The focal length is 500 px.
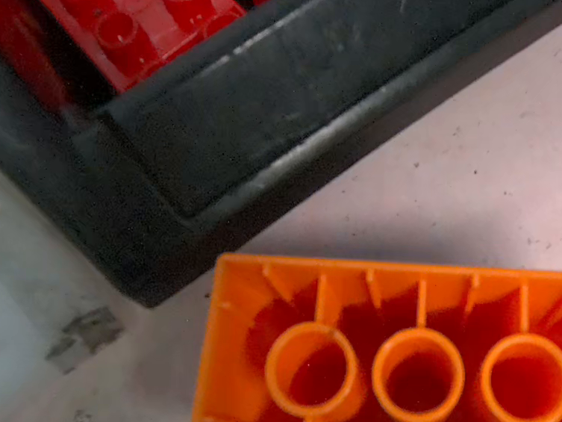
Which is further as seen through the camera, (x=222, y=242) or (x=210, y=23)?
(x=210, y=23)

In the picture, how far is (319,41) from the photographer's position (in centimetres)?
9.1

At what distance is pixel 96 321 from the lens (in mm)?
93

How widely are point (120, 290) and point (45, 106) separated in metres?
0.027

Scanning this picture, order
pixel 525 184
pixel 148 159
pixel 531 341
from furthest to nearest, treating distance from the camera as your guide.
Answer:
pixel 525 184 → pixel 148 159 → pixel 531 341

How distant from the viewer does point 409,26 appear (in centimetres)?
9.3

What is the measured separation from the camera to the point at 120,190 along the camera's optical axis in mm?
87

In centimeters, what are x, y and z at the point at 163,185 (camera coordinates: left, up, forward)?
(1.8, 0.3, 9.0)

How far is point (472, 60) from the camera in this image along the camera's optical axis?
0.310 ft

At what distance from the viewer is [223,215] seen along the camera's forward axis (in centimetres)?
9.2

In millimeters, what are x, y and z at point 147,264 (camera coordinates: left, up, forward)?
(21, -9, 91)

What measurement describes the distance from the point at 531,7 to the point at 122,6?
0.090 metres

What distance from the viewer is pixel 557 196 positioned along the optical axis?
0.356 feet

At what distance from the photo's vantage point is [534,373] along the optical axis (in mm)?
68

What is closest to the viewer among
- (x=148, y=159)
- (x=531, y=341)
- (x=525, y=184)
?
(x=531, y=341)

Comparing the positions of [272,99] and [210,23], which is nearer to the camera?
[272,99]

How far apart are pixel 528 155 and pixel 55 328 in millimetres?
102

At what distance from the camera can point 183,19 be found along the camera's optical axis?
0.126m

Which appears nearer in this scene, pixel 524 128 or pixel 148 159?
pixel 148 159

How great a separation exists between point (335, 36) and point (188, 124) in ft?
0.092

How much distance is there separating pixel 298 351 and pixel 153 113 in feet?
0.134

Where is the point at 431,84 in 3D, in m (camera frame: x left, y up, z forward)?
(-0.028, 0.022, 0.094)
